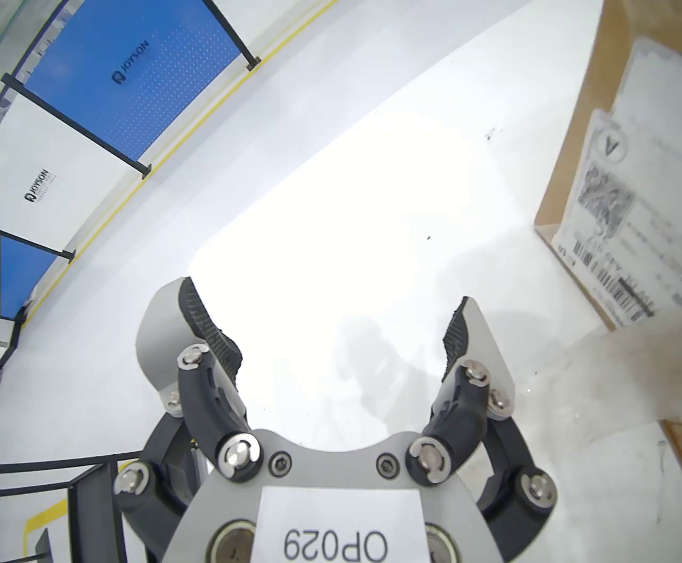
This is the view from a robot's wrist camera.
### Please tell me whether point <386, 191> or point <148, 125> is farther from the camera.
Looks like point <148, 125>.

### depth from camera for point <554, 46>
Roughly 0.22 metres from the viewpoint.

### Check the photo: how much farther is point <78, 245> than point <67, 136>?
It's 0.70 metres farther away.

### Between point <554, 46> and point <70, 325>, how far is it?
roughly 3.18 metres

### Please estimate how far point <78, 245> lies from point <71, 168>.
That's roughly 0.90 metres.

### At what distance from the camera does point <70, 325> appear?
Maybe 2.10 metres.

